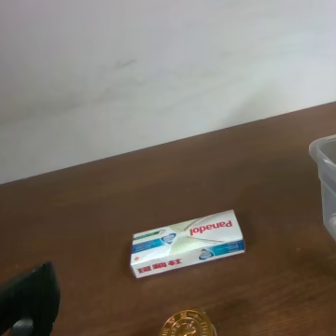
Operator: Is the box near (187, 244) on the gripper's right or left side? Use a full sentence.
Robot: To reach the box near (187, 244), the hand has to go left.
Operator: how far do I still have to push forward to be even with the box near (187, 244)
Use a full sentence.
Robot: The forward distance from the fingertips along the gripper's pointing direction to the box near (187, 244) is 18.5 centimeters.
